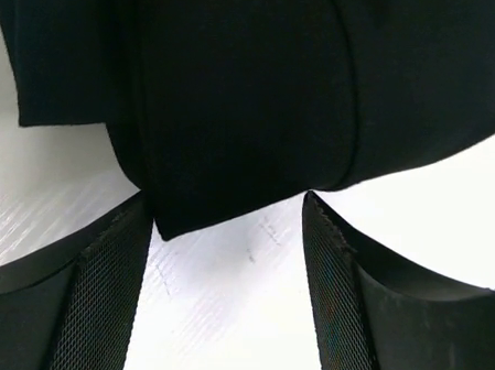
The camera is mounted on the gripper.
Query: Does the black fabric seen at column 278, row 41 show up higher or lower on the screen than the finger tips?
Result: Higher
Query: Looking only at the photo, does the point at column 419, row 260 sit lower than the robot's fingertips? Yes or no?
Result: Yes
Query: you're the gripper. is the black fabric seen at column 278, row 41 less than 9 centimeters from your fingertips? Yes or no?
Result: Yes
